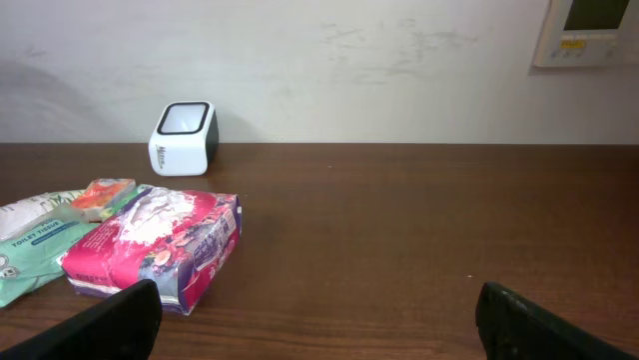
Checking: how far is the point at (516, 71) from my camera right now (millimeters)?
550

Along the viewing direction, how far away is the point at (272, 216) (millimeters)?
423

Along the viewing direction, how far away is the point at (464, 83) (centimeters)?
57

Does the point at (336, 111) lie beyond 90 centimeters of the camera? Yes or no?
No.

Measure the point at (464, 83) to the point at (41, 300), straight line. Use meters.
0.65

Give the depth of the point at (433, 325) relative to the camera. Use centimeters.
28

